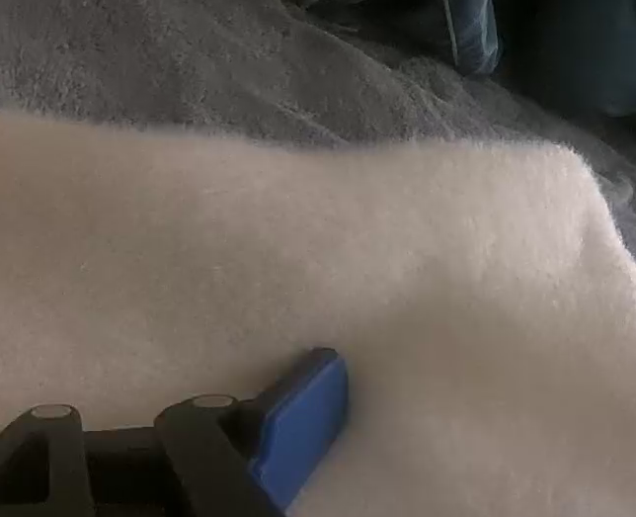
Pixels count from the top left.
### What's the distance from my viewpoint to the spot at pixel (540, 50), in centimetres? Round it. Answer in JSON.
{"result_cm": 53}

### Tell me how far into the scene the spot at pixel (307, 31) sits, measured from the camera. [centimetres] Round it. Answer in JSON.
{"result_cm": 38}

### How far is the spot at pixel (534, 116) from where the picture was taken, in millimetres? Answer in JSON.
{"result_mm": 518}

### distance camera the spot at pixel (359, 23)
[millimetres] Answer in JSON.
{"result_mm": 438}

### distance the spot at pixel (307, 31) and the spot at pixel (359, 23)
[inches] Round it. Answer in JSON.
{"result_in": 3}

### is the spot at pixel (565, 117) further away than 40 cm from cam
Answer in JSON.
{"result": true}

